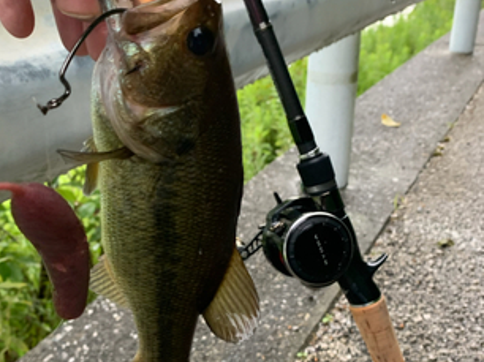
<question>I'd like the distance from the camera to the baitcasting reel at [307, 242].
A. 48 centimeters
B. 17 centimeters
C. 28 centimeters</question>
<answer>A</answer>
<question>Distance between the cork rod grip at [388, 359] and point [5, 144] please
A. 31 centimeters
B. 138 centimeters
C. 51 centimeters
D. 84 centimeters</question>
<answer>A</answer>
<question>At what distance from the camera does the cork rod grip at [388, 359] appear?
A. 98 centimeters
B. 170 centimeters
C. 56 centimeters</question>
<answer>C</answer>
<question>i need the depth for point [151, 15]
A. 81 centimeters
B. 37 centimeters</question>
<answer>B</answer>
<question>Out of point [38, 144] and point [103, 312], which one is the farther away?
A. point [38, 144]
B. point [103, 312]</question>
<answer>B</answer>
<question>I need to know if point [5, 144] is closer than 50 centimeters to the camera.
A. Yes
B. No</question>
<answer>A</answer>
